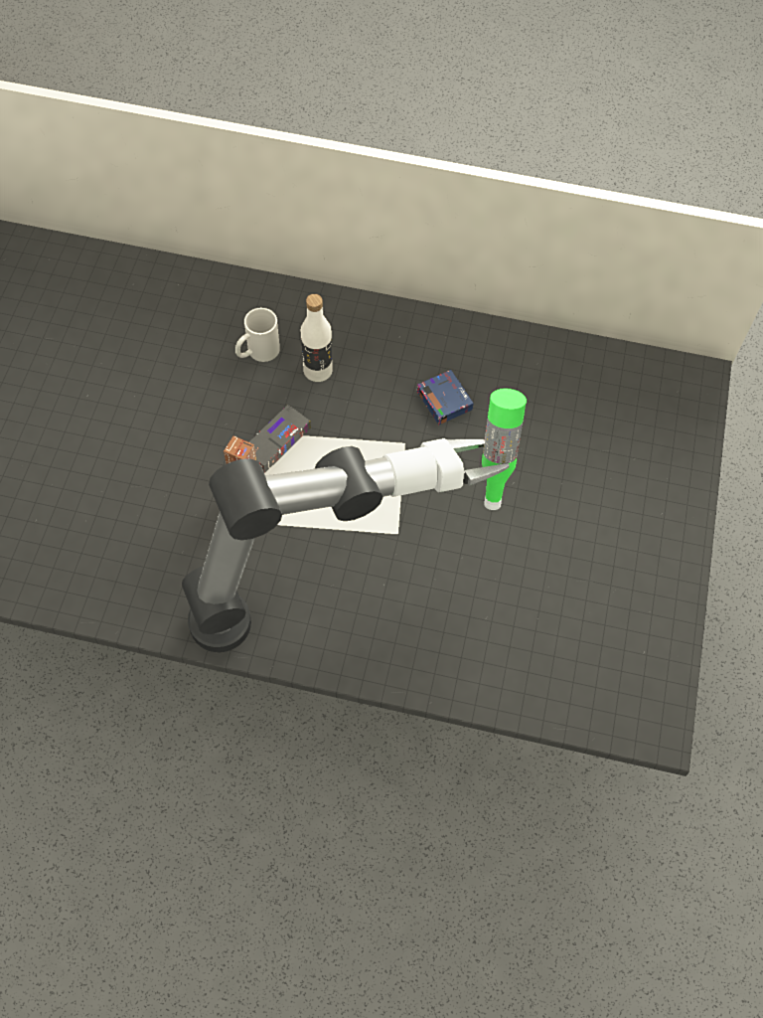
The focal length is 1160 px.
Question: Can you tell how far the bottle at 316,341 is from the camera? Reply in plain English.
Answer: Looks like 7.5 feet.

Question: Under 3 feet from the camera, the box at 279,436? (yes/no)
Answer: No

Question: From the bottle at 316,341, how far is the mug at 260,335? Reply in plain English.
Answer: I get 0.4 feet.

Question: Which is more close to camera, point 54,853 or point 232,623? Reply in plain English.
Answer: That would be point 232,623.

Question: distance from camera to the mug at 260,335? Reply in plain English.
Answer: It's roughly 7.7 feet from the lens.

